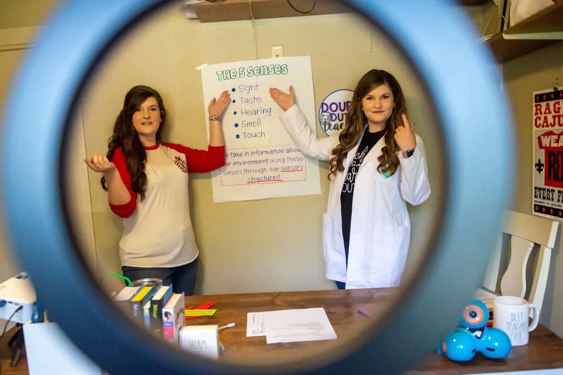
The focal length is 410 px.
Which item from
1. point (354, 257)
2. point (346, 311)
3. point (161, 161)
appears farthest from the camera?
point (161, 161)

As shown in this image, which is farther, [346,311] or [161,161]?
[161,161]

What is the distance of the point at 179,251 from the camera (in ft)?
5.34

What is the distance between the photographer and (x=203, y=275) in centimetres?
189

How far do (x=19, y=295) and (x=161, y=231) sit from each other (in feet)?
2.76

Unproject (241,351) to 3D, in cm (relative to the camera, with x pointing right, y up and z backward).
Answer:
(-8, -34, -84)

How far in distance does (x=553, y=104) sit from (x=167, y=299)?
1343 millimetres

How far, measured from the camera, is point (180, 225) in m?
1.64

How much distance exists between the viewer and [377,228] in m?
1.42

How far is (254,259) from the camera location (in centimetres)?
189

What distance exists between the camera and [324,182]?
6.14 ft

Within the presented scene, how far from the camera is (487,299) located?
3.55 ft

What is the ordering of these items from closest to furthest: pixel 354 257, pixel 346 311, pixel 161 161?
pixel 346 311
pixel 354 257
pixel 161 161

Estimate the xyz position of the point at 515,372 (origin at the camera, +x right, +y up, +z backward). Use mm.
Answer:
(467, -370, -825)

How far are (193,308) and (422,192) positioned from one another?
69cm

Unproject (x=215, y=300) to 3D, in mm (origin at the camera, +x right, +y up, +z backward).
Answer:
(-194, -333, -1187)

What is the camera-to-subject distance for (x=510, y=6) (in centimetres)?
147

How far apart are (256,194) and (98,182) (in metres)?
0.73

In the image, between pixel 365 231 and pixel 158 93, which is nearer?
pixel 365 231

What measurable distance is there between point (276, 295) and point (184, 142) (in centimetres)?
92

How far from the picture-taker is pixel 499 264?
1.56 meters

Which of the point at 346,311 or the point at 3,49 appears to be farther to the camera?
the point at 3,49

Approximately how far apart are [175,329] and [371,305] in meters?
0.52
